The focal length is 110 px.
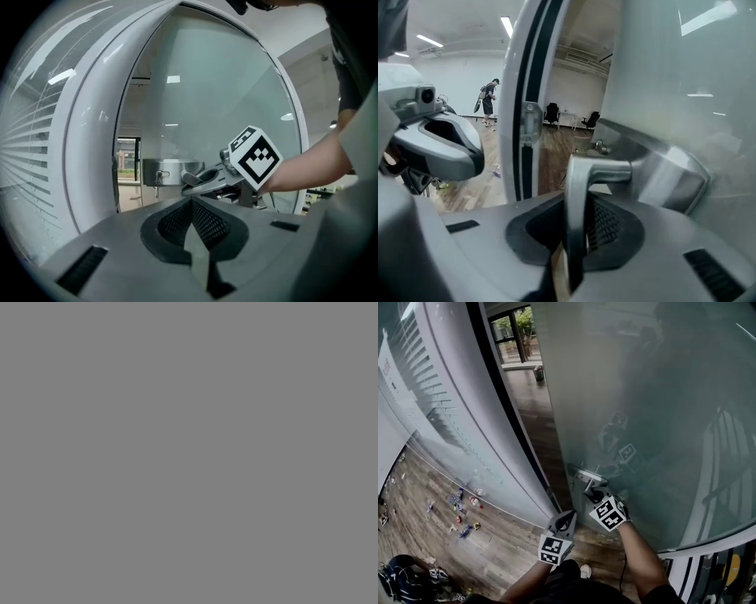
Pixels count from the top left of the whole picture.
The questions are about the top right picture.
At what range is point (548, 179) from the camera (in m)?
1.689

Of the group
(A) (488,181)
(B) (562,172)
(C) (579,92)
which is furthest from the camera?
(C) (579,92)

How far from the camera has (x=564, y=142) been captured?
3.259 meters

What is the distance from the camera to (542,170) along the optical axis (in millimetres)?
1887

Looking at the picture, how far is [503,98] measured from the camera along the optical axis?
0.480ft

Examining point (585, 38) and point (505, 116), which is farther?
point (585, 38)

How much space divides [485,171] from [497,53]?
15.662 ft

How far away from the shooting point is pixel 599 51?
2.924 m

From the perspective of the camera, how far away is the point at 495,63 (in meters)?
3.158

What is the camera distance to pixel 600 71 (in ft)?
12.256

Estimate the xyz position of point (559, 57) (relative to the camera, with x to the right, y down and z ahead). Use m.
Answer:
(-0.372, -3.700, 3.348)

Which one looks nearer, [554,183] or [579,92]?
[554,183]

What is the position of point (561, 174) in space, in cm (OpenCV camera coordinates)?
(-10.5, 40.7, 183.1)

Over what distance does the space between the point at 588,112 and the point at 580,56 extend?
2600mm

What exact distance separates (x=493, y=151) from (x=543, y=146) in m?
1.205

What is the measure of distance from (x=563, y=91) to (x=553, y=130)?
1.897m

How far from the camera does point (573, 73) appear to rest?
162.12 inches
